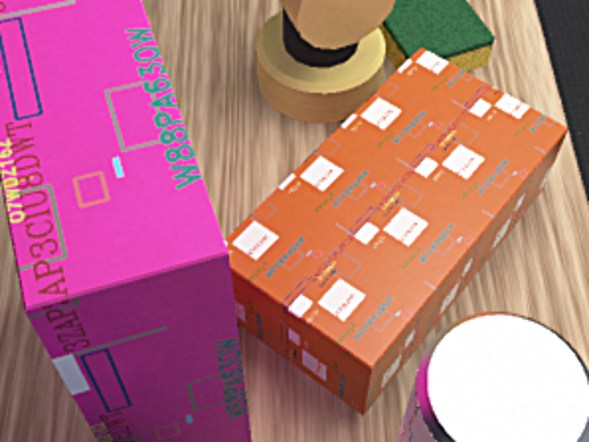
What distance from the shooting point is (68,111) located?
26.5 cm

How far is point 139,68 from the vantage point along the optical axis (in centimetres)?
27.6

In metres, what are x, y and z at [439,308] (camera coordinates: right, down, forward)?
(0.075, 0.045, 0.434)

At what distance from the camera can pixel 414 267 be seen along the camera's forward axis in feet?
1.33

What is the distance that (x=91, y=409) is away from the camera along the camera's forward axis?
28.7cm

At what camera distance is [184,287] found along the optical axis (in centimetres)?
24.3

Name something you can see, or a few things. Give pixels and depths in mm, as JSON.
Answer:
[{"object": "can", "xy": [487, 431], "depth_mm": 292}, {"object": "box", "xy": [388, 223], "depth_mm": 419}, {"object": "sponge", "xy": [433, 18], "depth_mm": 550}]

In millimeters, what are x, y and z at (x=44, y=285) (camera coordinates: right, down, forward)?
(-68, 17, 230)

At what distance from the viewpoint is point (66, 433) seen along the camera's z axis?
16.49 inches

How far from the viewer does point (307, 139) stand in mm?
525

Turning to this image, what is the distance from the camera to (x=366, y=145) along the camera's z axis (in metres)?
0.45
